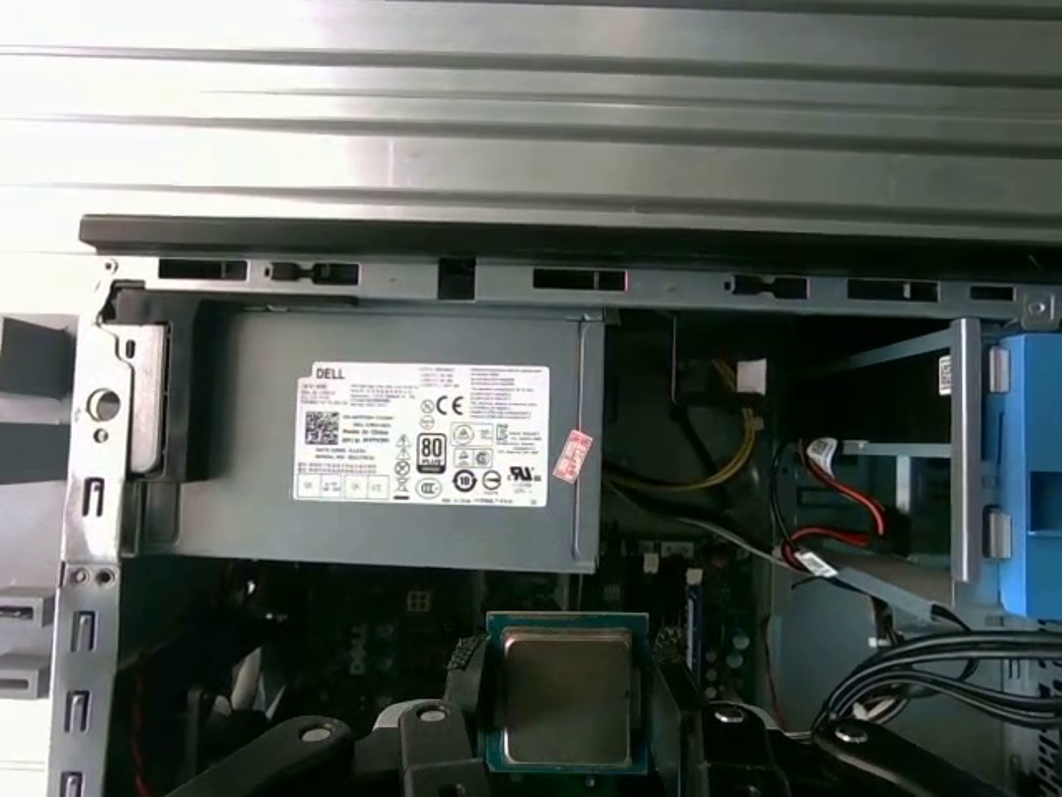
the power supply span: 0.12m
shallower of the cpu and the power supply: the cpu
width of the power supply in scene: 0.08m
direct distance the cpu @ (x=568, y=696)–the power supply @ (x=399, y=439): 0.09m
